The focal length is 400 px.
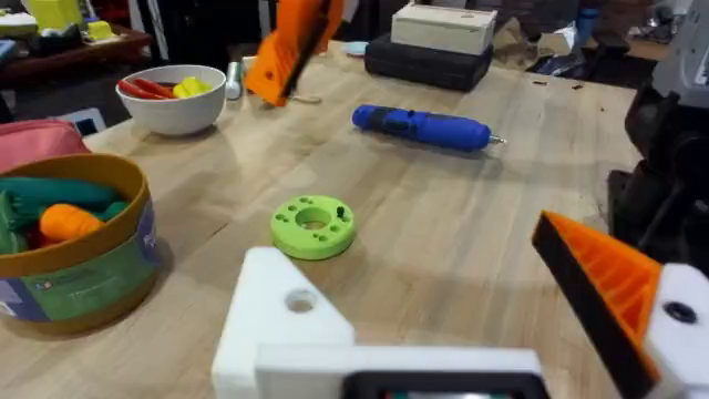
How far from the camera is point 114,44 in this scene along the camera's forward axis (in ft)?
4.409

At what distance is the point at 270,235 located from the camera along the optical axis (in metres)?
0.431

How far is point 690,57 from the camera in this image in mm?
321

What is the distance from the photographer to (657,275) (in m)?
0.149

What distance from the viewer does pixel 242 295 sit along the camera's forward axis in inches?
5.24

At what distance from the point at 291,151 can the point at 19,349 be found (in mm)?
369

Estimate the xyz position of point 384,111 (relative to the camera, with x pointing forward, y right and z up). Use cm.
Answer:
(60.9, 5.1, 13.9)

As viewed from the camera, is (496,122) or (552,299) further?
(496,122)

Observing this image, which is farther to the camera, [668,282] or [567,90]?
[567,90]

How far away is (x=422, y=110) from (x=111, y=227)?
54.4cm

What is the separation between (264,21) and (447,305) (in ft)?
8.643

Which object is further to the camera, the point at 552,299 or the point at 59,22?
the point at 59,22

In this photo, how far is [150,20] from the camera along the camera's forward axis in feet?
8.331

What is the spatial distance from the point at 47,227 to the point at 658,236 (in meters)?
0.542

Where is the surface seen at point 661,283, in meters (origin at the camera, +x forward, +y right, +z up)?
(0.148, 0.114, -0.029)

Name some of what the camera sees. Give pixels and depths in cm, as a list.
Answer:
- blue pen-shaped screwdriver (420, 126): 58.0 cm

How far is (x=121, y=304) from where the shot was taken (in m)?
0.329

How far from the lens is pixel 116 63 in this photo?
341.5 centimetres
